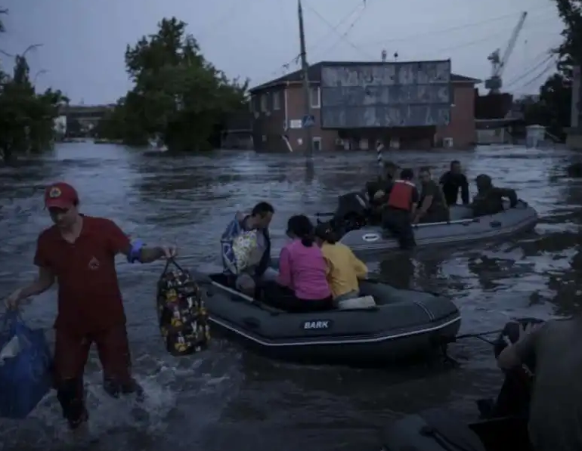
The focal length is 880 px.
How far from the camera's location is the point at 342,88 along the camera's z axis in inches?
2187

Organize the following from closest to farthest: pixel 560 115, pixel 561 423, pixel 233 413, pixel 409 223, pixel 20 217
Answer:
1. pixel 561 423
2. pixel 233 413
3. pixel 409 223
4. pixel 20 217
5. pixel 560 115

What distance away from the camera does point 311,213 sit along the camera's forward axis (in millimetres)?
21844

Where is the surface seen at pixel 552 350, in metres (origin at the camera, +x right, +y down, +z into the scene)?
(1.14, 0.55, 3.87)

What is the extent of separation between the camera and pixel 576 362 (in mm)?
3779

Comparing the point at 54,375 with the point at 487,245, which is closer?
the point at 54,375

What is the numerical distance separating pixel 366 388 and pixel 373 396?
202 mm

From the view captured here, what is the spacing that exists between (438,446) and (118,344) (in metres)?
2.34

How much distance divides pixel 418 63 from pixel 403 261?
148 feet

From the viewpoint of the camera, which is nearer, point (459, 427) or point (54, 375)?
point (459, 427)

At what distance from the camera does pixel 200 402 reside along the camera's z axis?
7.29 meters

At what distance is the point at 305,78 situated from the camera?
133 feet

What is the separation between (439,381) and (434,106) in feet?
171

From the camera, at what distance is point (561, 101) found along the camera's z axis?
71.4 metres

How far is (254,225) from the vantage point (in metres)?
8.62

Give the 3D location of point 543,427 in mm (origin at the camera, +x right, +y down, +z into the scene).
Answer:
(1118, 895, 3928)

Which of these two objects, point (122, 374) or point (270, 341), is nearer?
point (122, 374)

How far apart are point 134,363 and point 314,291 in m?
1.87

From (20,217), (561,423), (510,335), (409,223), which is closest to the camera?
(561,423)

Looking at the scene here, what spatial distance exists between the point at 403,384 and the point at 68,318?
3158 mm

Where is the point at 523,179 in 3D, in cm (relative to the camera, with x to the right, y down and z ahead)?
(842, -167, 3204)

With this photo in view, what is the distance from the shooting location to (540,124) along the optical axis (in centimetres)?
7858

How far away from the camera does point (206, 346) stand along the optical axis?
20.5ft
